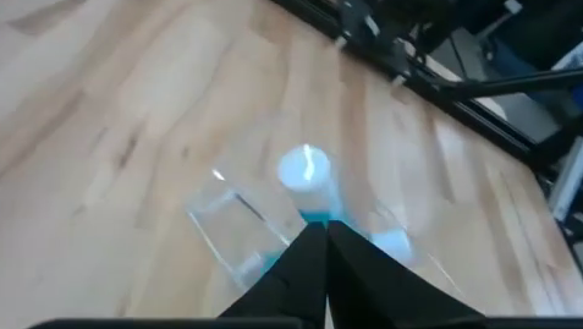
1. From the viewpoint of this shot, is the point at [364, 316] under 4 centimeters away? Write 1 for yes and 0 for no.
0
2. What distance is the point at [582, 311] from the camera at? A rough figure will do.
About 47 centimeters
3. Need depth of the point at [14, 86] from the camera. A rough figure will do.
About 26 centimeters
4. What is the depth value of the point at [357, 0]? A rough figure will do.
About 63 centimeters
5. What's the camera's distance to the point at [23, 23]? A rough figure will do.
About 29 centimeters
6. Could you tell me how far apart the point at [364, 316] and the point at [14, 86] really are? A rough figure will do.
About 28 centimeters
